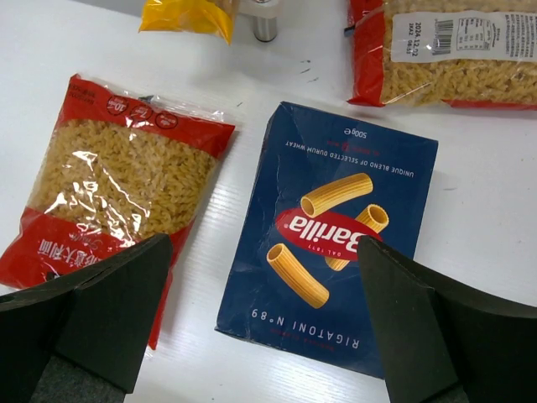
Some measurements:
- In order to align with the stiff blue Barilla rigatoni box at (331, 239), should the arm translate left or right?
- Right.
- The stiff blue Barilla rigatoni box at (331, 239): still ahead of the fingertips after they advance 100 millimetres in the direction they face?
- No.
